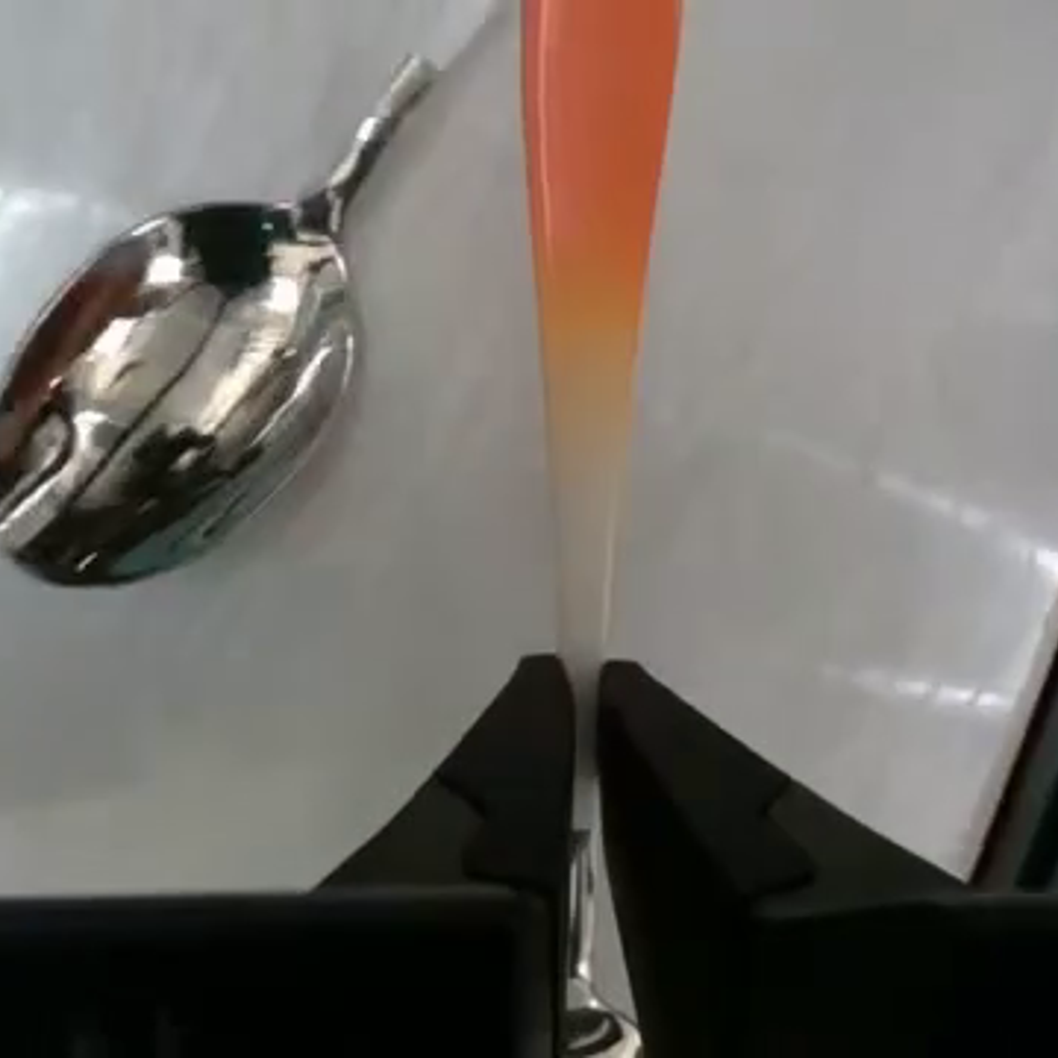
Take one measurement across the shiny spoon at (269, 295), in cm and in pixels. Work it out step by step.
Real size ≈ 2.7 cm
Opposite edges: (182, 208), (350, 377)
Size in pixels = √((350 - 182)² + (377 - 208)²) = 238 px
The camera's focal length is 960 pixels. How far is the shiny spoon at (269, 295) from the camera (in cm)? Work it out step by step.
Distance from the camera = focal length × real size / size in pixels = 960 × 2.7 / 238 = 10.9 cm
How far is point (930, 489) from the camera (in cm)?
14.3
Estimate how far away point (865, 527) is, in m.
0.142
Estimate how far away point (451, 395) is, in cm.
12.4
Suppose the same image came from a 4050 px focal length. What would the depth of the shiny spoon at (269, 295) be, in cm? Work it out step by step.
Distance from the camera = focal length × real size / size in pixels = 4050 × 2.7 / 238 = 45.9 cm
